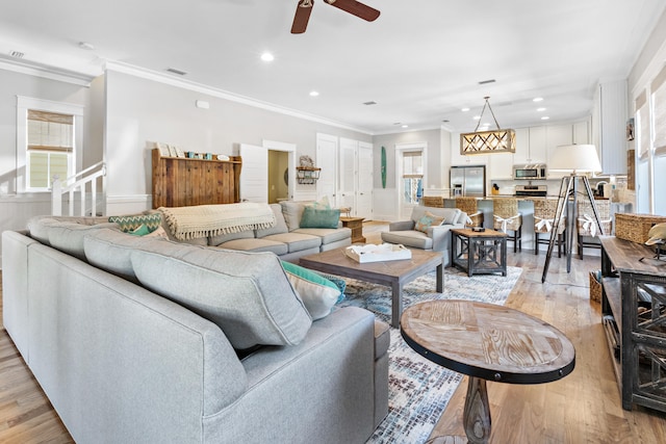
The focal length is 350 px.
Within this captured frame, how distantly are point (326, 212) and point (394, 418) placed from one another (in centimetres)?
368

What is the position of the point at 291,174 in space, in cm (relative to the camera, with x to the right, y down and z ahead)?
(-85, -99, 712)

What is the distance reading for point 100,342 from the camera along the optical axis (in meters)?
1.18

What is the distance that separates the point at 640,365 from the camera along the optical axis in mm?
1906

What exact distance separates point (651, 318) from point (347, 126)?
7591 mm

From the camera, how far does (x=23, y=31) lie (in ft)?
11.9

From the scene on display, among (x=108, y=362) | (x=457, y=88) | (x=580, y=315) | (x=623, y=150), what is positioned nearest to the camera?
(x=108, y=362)

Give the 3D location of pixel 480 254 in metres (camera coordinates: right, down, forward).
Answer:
(1.83, 0.40, 4.28)

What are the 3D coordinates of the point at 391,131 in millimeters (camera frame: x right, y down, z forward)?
(1591, -2450, 9336)

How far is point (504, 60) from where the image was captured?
431cm

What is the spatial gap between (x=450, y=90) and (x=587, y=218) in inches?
110

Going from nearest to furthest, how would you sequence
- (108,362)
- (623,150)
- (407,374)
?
(108,362)
(407,374)
(623,150)

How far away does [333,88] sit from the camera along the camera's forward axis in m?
5.54

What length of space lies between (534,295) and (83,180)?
533 cm

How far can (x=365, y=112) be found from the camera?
7215 millimetres

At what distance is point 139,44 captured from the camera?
12.6ft

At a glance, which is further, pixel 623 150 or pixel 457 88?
pixel 457 88

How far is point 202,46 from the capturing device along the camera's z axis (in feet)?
12.7

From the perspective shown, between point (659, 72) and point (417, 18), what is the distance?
2.22 m

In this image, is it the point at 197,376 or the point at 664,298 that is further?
the point at 664,298

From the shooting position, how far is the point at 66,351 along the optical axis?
57.2 inches

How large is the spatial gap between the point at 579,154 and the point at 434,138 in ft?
17.6

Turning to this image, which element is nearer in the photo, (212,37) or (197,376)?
(197,376)
